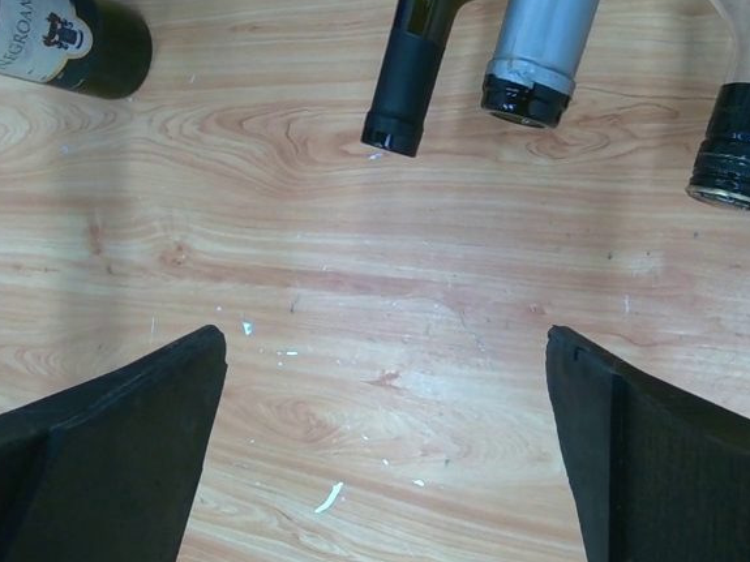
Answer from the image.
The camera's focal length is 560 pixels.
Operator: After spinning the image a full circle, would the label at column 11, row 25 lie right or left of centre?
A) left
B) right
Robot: A) left
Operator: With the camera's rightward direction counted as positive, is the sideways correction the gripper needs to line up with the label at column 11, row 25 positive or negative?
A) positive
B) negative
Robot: B) negative
